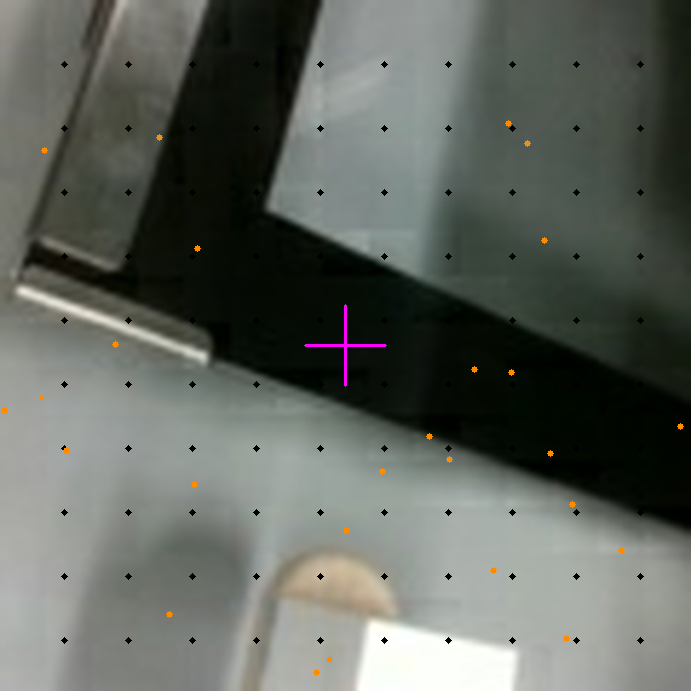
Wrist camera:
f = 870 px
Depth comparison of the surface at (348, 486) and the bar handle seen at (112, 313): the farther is the surface at (348, 486).
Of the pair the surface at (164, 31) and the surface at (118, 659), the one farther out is the surface at (118, 659).
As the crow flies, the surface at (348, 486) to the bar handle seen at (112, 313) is 3 inches.
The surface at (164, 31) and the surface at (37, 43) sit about 2 inches from each other.
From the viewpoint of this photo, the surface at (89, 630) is 6 inches away.
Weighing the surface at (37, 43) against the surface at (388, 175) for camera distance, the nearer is the surface at (37, 43).
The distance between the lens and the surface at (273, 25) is 5 inches.
